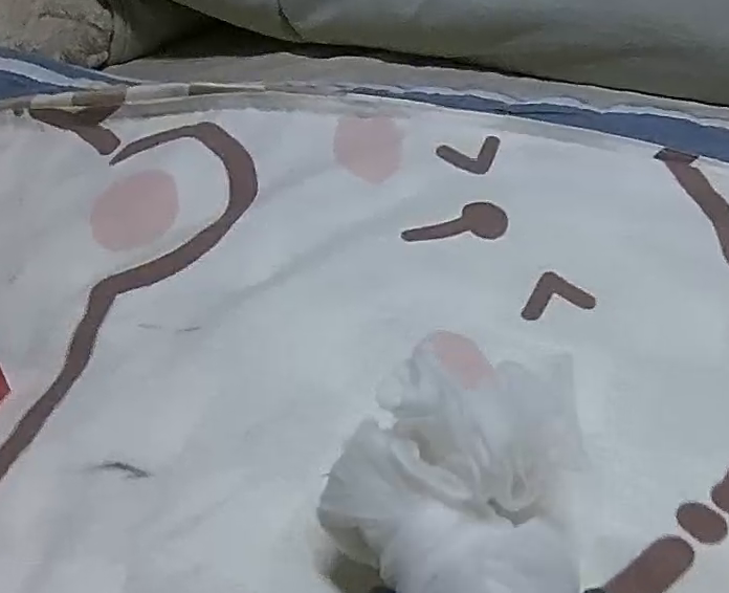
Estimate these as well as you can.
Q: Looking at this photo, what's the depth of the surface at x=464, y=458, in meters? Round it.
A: 0.14
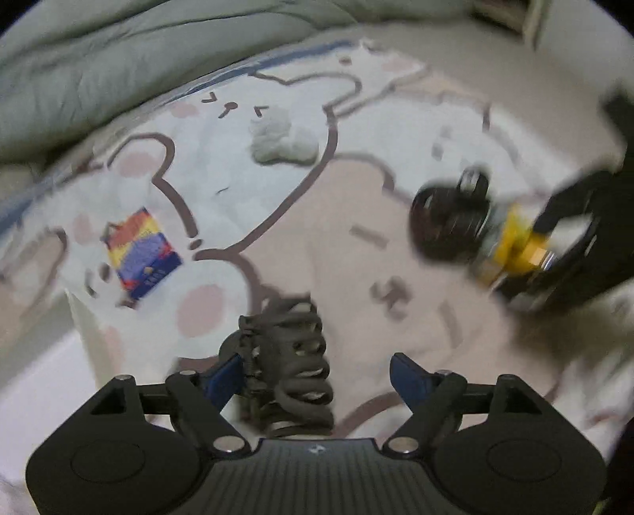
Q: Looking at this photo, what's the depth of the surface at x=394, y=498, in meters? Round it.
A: 0.04
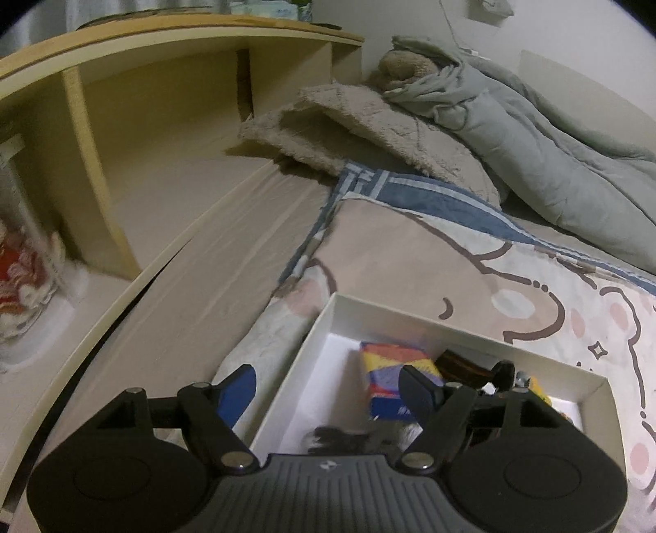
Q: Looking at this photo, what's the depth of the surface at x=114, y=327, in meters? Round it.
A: 0.29
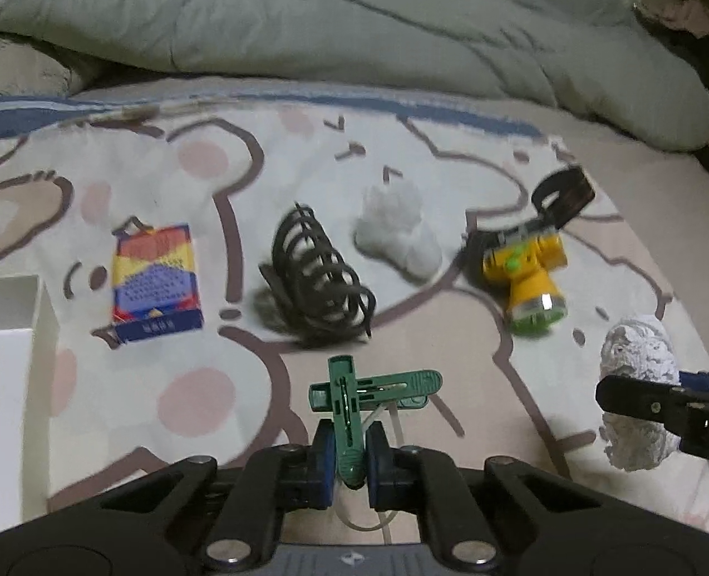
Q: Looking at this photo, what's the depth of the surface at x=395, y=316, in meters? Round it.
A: 0.29
